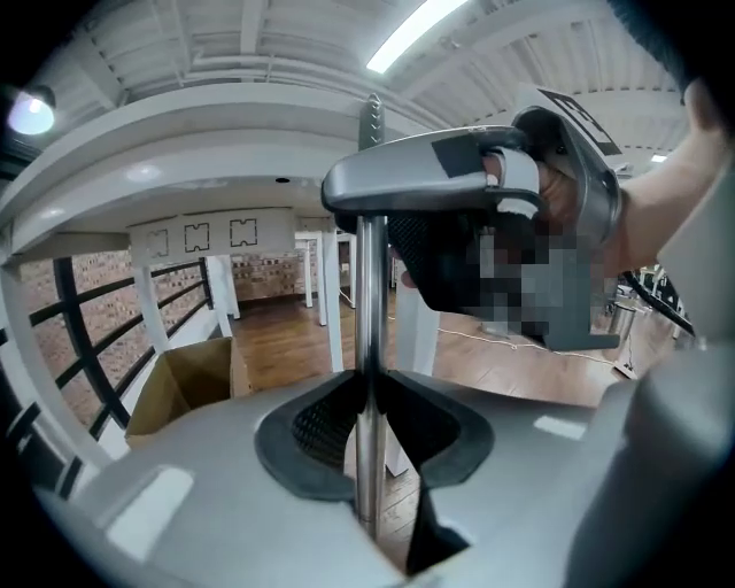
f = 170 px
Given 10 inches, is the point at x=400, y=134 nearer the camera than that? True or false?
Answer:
true
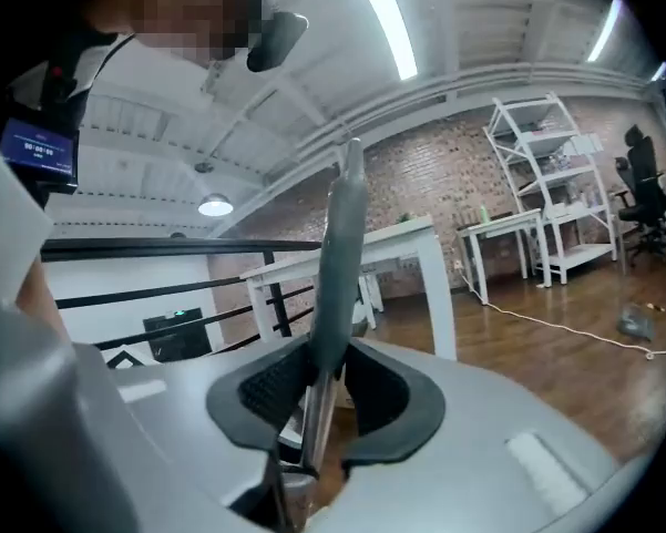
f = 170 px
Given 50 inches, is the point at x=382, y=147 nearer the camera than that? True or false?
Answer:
false
